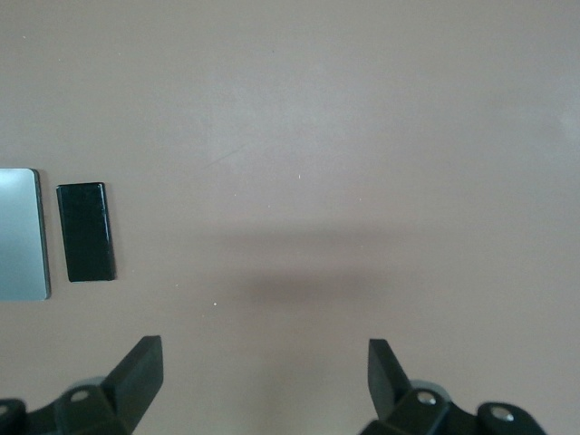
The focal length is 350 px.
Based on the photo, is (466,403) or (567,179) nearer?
(567,179)

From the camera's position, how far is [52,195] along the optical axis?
1.798 feet

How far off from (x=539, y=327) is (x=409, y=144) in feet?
1.251

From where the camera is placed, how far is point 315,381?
0.592m

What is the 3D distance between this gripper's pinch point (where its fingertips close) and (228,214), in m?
0.406

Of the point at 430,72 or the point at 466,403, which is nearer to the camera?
the point at 430,72

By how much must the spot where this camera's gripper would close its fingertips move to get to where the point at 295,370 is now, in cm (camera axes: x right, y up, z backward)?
(1.7, -19.5, -42.5)

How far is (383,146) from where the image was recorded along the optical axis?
0.541 m

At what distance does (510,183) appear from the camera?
0.551 m

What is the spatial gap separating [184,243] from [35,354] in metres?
0.321

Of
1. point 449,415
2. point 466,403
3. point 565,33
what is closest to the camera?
point 449,415

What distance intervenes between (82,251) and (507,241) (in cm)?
68.1

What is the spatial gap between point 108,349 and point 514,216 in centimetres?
70.1

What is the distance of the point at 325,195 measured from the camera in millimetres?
551

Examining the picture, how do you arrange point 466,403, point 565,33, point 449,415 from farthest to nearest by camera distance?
point 466,403 > point 565,33 > point 449,415

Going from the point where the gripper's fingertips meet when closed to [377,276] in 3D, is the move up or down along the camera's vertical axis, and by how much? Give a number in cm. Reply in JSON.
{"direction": "down", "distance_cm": 3.4}

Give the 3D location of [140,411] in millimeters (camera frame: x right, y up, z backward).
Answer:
(-56, -71, -127)

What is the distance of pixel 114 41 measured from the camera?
1.697ft

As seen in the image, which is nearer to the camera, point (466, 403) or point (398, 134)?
point (398, 134)

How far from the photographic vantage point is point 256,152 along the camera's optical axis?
21.31 inches

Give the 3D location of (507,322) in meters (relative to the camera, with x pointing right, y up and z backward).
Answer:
(0.359, -0.173, -0.581)

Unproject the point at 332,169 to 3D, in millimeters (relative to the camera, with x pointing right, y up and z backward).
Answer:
(62, 77, -545)

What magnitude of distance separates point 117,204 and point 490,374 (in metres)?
0.681

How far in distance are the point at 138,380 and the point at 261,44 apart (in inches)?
19.92

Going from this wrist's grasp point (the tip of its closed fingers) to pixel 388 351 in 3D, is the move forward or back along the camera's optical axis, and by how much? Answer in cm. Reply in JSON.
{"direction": "back", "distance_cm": 3.2}

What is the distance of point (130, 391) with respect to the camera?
0.120 meters

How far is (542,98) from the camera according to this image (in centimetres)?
53.4
